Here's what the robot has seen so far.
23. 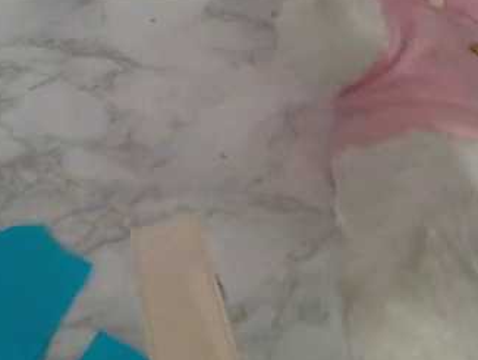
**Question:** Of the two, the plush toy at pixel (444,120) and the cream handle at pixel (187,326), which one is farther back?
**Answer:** The plush toy sits farther back.

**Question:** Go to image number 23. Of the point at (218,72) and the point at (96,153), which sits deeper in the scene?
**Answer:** The point at (218,72) sits farther back.

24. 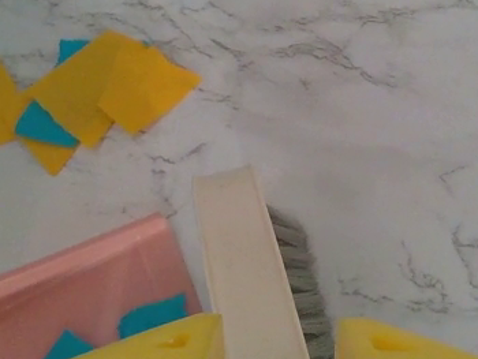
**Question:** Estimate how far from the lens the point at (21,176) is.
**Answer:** I'd estimate 0.285 meters.

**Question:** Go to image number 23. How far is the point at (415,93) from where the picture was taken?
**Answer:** Approximately 0.263 meters.

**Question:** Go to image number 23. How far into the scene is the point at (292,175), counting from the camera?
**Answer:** Maybe 0.336 meters.

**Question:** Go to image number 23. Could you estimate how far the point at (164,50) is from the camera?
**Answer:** Close to 0.372 meters.

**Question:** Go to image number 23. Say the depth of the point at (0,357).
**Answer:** About 0.251 meters from the camera.

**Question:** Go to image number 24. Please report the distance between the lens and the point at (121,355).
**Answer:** It's 0.078 meters away.

